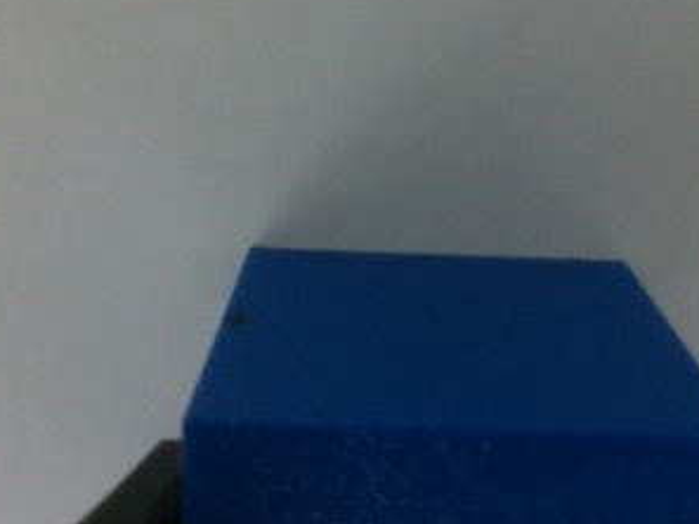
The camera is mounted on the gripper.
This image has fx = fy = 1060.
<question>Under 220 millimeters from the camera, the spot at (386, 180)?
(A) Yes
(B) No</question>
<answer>(A)</answer>
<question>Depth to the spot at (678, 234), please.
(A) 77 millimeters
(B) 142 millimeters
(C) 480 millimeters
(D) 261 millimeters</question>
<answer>(B)</answer>
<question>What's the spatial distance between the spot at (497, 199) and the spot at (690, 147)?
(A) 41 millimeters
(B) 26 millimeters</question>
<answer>(B)</answer>
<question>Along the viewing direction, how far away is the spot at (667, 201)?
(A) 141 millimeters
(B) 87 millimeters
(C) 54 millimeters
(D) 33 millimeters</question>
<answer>(A)</answer>
